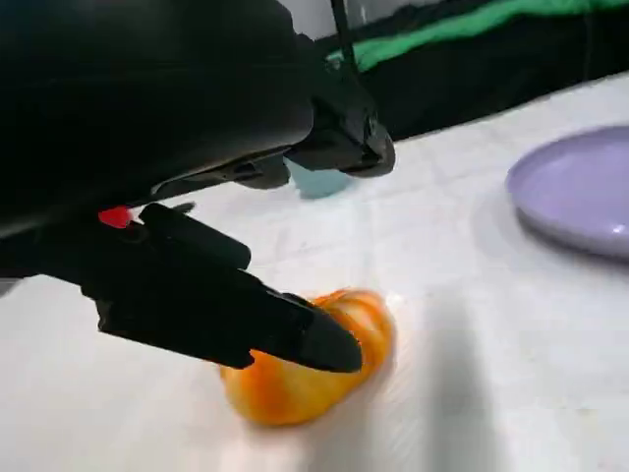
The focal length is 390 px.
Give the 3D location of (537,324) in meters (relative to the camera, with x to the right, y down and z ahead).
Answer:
(0.131, 0.052, 0.232)

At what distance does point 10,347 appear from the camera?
0.372 m

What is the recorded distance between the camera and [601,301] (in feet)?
0.761

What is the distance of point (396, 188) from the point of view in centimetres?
45.8

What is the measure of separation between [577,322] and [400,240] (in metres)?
0.159

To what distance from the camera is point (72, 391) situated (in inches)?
11.43

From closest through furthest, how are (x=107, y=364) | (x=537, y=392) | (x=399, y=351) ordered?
(x=537, y=392) → (x=399, y=351) → (x=107, y=364)

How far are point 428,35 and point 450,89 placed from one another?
12.7 centimetres

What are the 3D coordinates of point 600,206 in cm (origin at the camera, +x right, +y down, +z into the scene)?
(22.7, -2.5, 30.9)

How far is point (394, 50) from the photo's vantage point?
2.609ft

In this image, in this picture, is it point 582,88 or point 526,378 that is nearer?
point 526,378

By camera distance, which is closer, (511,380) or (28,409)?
(511,380)

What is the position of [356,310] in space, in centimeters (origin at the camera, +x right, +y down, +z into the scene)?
(2.1, 4.1, 22.1)

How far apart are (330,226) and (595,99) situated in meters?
0.441

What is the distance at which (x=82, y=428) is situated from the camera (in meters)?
0.256

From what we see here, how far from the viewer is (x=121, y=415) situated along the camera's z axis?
0.256 meters

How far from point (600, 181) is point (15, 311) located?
61.6 centimetres

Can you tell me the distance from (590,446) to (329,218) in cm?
31.0

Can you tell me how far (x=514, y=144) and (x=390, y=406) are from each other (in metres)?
0.398

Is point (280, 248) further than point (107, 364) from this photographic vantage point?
Yes

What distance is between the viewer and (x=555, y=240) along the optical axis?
286 mm

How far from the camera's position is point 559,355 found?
0.208 m

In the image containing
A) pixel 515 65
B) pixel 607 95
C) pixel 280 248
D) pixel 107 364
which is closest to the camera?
pixel 107 364
